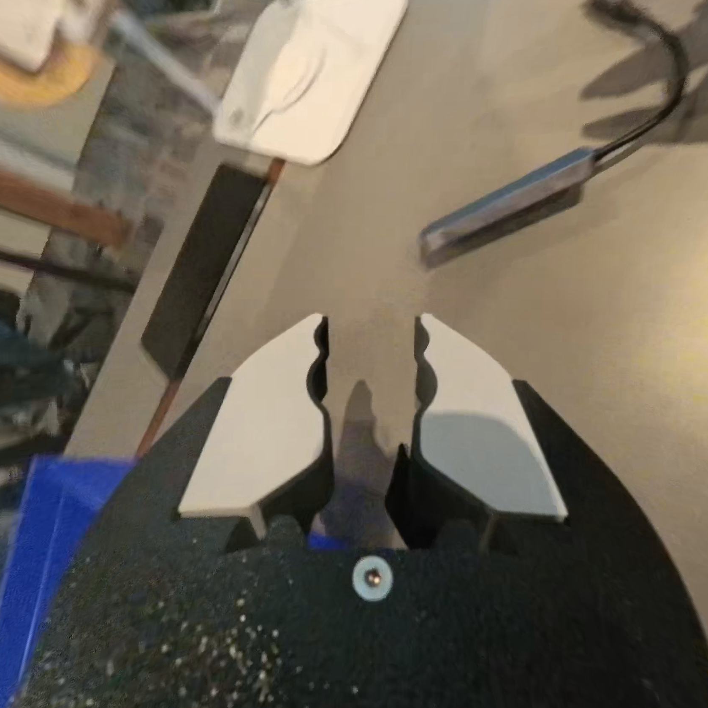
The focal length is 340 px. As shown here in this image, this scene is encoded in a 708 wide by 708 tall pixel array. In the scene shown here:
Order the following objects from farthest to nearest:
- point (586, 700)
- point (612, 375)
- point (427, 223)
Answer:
point (427, 223), point (612, 375), point (586, 700)

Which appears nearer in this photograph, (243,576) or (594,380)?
(243,576)

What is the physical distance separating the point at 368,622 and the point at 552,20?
1.085ft

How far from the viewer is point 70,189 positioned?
9.352 ft

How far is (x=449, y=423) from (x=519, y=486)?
0.019 m

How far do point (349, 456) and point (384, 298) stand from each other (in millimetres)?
121

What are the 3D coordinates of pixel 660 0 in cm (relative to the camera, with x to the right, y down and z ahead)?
(17.6, -20.1, 17.8)

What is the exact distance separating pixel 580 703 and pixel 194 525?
2.34 inches

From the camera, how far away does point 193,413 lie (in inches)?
3.34

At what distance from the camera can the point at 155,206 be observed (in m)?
2.012

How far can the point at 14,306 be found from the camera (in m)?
1.822

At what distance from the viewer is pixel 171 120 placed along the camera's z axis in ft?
6.778

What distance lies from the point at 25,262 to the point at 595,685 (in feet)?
6.655

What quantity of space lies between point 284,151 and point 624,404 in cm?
35.1

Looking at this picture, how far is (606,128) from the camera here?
18.6 centimetres

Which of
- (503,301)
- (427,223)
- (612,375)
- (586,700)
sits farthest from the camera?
(427,223)

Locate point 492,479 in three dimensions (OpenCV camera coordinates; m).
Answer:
(0.028, 0.025, 0.067)

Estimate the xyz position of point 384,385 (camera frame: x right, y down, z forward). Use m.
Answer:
(0.024, 0.023, 0.247)

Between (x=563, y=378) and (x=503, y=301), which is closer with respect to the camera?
(x=563, y=378)

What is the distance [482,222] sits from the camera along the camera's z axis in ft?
0.644

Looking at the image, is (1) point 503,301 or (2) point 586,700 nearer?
(2) point 586,700

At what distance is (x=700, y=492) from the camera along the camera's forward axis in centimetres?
15.0

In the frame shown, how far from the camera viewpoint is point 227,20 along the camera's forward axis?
186.8 centimetres
